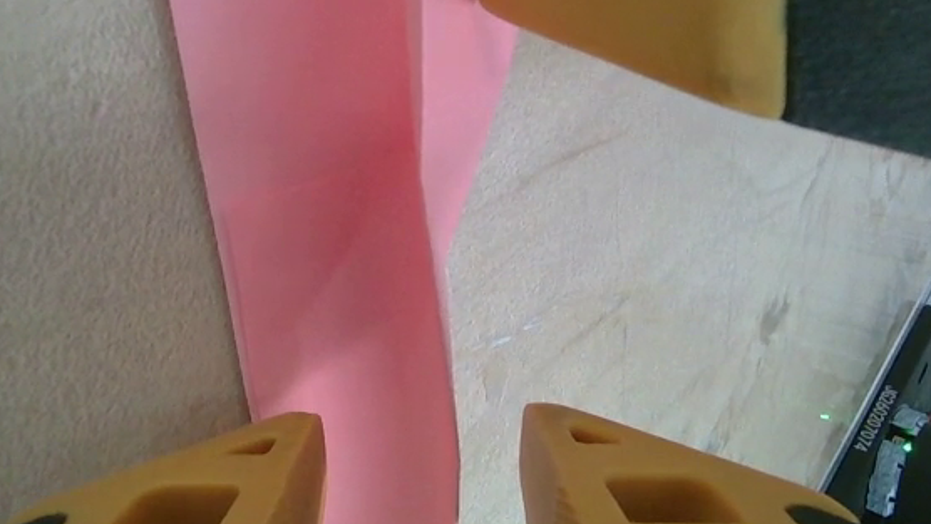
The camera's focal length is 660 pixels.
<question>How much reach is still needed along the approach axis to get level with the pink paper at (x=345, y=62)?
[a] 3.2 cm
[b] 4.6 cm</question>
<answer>[a] 3.2 cm</answer>
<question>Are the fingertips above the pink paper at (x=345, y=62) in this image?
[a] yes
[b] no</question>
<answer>[b] no</answer>
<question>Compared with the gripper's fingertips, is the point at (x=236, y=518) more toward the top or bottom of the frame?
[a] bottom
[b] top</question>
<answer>[a] bottom</answer>
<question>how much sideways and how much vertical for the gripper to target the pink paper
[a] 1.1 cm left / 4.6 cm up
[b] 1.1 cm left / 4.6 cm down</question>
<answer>[a] 1.1 cm left / 4.6 cm up</answer>
